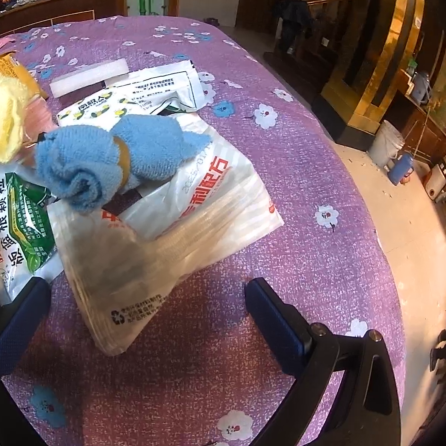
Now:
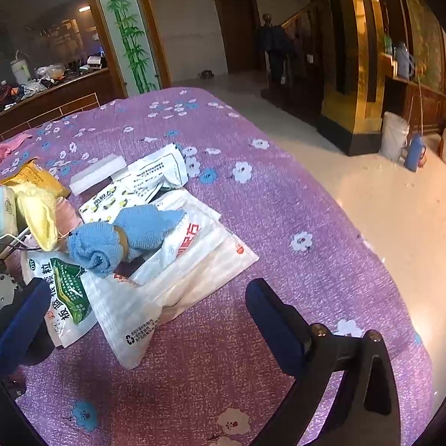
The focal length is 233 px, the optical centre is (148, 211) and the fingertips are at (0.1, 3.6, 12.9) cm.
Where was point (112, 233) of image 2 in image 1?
[110, 147]
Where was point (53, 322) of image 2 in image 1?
[0, 268]
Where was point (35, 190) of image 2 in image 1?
[3, 79]
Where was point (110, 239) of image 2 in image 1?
[106, 154]
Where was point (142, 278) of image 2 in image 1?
[138, 222]
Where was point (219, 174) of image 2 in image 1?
[237, 110]
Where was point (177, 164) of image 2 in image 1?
[190, 85]
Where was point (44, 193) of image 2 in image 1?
[15, 83]
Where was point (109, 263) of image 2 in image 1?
[101, 194]
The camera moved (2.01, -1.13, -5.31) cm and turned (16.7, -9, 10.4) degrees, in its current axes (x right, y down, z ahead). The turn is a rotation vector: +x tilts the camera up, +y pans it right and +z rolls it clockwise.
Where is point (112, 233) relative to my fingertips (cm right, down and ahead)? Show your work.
Match in image 1: (110, 147)
Lens distortion: small
Corrected for the turn = (110, 147) rotated by (-16.7, 9, -10.4) degrees = (143, 221)
Parallax in x = 143 - 112 = 31 px
Pixels from centre = 143 - 148 = -5 px
Depth = (focal length * move right - pixels from centre * move ahead) / parallax = (233 * 2.01 - (-5) * (-5.31)) / 31 = (468.33 - 26.55) / 31 = 441.78 / 31 = 14.3 cm
Right of the camera = (x - centre x) * depth / focal length = (112 - 148) * 14.3 / 233 = -2.2 cm
Down from the camera = (y - centre y) * depth / focal length = (233 - 211) * 14.3 / 233 = 1.4 cm
Offset = (right, down, depth) - fingertips = (-2.2, 1.4, 14.3) - (0.1, 3.6, 12.9) = (-2.3, -2.2, 1.4) cm
Between the fingers? no
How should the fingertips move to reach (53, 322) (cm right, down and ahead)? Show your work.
Match in image 1: (0, 268)
Lens distortion: too large to triangulate
Estimated depth ≈ 14.7 cm
Right of the camera ≈ -7.0 cm
Down from the camera ≈ 8.1 cm
Offset = (right, down, depth) - fingertips = (-7.0, 8.1, 14.7) - (0.1, 3.6, 12.9) = (-7.1, 4.5, 1.8) cm
Between the fingers? no
